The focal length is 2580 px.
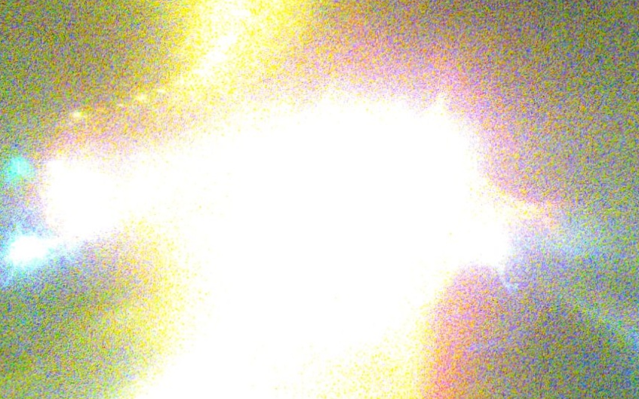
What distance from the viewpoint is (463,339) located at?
30365mm

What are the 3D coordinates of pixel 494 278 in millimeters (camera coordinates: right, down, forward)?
(2056, 927, 30272)

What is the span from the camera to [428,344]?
3039 centimetres

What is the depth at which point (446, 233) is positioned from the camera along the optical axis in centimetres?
3036

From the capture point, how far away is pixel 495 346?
30006 millimetres

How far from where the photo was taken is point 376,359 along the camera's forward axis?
1195 inches

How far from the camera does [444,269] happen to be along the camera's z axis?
30.3 metres

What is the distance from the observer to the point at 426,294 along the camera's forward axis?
30290mm

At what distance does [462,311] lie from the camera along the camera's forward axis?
30398mm

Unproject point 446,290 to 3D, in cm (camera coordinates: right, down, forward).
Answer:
(149, 106, 3035)

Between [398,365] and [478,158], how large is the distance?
2587 mm

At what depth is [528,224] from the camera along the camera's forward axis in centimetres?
3008

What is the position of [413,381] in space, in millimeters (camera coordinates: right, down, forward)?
(1092, 2116, 30237)
